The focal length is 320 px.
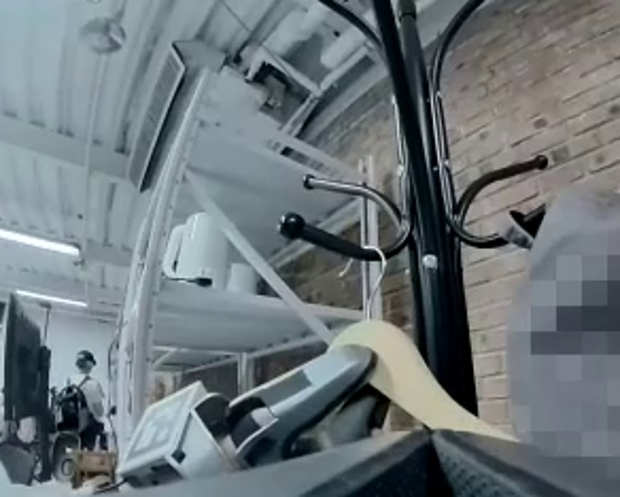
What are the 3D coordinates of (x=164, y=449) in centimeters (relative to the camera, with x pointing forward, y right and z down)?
(17.9, -9.4, 11.4)

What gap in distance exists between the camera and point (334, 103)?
172.3 cm

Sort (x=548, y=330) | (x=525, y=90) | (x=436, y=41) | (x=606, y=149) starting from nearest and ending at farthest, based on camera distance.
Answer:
(x=548, y=330)
(x=606, y=149)
(x=525, y=90)
(x=436, y=41)

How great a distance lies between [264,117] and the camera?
1.73 m

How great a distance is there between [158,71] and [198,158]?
1332 mm

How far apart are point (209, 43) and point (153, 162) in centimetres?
88.0

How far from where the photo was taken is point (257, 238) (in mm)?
1487

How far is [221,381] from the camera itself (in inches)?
74.14

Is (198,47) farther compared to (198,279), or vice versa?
(198,47)

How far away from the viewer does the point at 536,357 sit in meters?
0.14

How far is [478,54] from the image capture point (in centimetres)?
92.6

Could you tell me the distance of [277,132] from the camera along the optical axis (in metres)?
0.96

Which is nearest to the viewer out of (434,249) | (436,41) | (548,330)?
(548,330)

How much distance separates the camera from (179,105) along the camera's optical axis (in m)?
1.78

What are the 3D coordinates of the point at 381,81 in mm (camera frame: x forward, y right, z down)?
(1393, 283, -772)

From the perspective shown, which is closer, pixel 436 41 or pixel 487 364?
pixel 487 364

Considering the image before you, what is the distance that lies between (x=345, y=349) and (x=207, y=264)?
2.495 ft

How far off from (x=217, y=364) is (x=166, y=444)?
1978mm

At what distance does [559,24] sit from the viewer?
0.67 meters

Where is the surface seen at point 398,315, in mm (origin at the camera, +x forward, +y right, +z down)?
(940, 260, 204)

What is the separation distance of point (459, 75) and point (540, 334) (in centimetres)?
113.8

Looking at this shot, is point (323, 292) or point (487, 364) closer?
point (487, 364)

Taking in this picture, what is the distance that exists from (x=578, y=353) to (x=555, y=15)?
3.741ft
